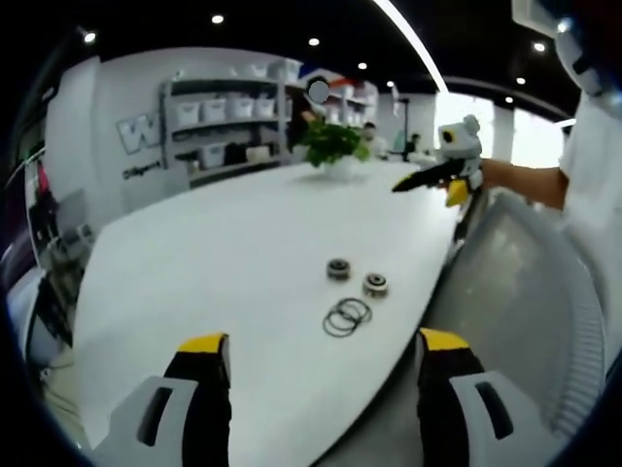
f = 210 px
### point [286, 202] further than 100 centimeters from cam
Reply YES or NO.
NO.

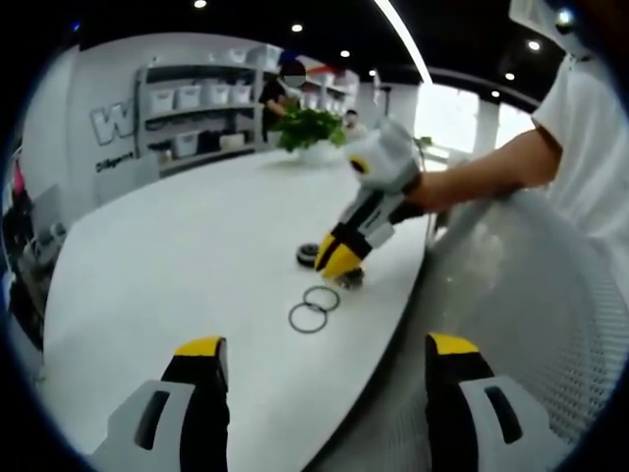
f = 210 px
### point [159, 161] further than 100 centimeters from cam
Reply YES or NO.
YES.

